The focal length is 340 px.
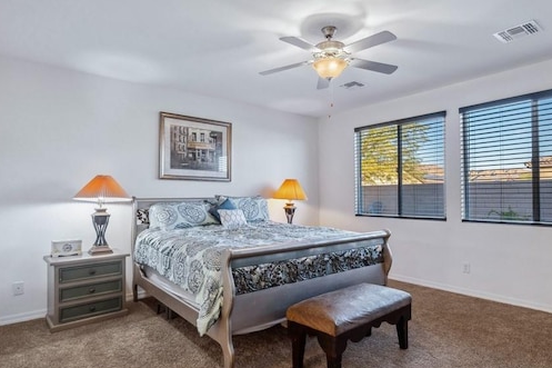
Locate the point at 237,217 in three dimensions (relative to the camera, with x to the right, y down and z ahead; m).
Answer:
(-0.48, 0.41, 4.10)

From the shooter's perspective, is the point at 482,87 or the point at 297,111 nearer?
the point at 482,87

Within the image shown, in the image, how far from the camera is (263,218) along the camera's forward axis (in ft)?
15.3

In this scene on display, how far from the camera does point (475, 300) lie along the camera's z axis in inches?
152

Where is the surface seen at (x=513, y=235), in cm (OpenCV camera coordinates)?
(267, 58, 378)

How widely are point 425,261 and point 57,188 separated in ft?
15.1

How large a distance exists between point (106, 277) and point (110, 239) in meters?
0.65

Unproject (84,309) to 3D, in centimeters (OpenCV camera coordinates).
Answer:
(-184, 121, 318)

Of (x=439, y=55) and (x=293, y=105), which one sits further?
(x=293, y=105)

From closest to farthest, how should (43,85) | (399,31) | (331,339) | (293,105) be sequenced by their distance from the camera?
(331,339), (399,31), (43,85), (293,105)

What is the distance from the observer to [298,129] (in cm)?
585

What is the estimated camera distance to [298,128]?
585 centimetres

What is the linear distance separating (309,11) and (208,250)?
6.32 feet

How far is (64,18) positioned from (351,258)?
3.07m

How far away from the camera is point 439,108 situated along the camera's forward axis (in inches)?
176

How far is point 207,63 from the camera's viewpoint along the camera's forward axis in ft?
11.7

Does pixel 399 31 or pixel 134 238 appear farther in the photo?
pixel 134 238

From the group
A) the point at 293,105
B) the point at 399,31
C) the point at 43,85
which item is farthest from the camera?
the point at 293,105

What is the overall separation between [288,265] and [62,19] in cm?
261

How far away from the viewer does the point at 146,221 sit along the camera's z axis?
396 cm

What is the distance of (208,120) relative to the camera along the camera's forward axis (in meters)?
4.66

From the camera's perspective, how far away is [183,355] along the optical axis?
8.35 feet

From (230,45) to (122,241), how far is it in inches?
99.8
